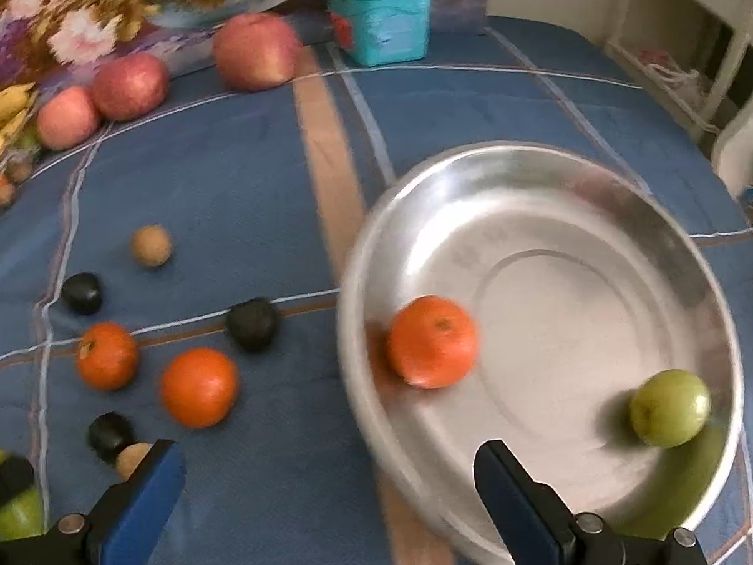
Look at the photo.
For the dark fruit near (251, 322), the width is 1.0 inches.
Checking the green fruit near (18, 510) against the teal box near (378, 20), the one with less depth is the green fruit.
The range from the camera to the metal plate near (586, 291) is 7.5 inches.
